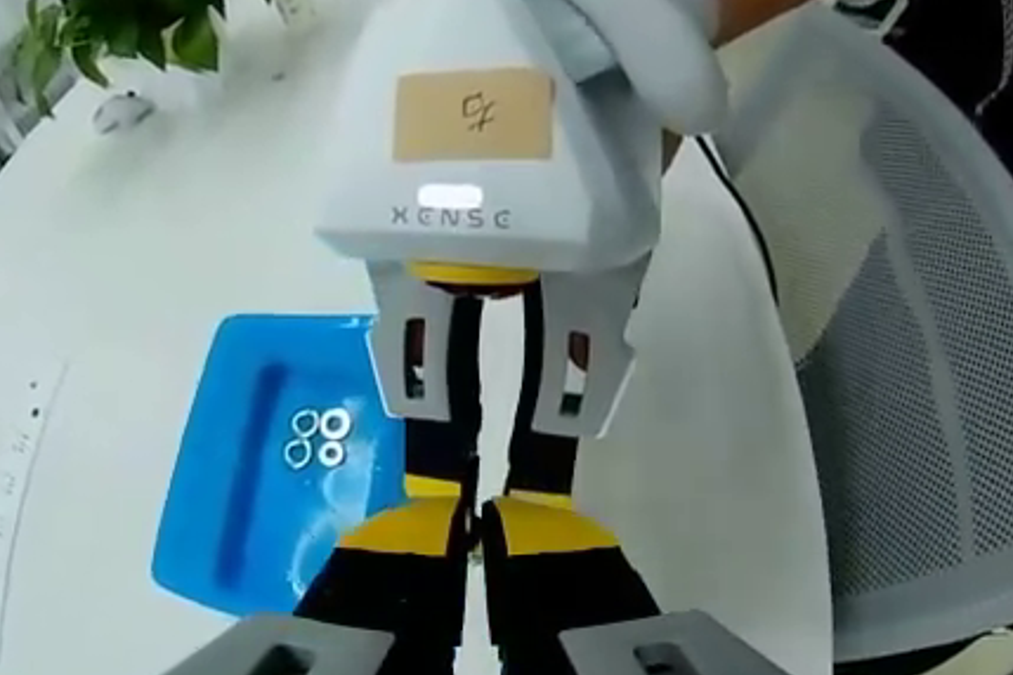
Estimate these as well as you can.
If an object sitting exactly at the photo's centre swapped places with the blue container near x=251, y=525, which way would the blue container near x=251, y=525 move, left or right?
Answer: Right.
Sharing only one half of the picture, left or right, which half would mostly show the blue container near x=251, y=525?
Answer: Left.
